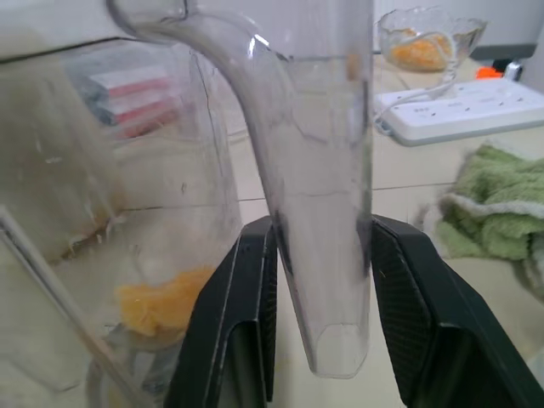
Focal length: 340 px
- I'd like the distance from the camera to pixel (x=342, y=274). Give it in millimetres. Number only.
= 84
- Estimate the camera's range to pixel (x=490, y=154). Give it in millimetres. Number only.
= 262
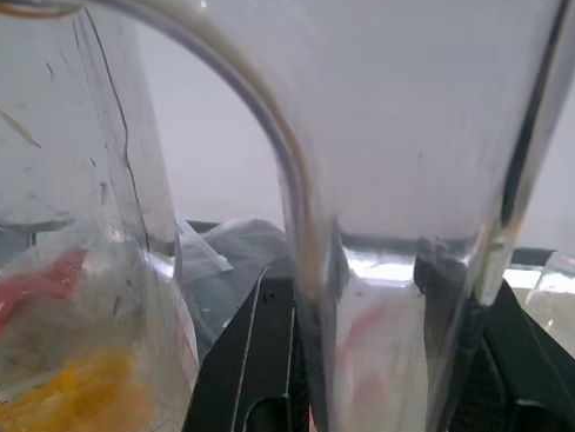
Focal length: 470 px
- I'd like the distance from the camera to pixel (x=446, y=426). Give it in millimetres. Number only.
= 73
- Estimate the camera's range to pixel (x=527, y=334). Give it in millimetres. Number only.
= 65
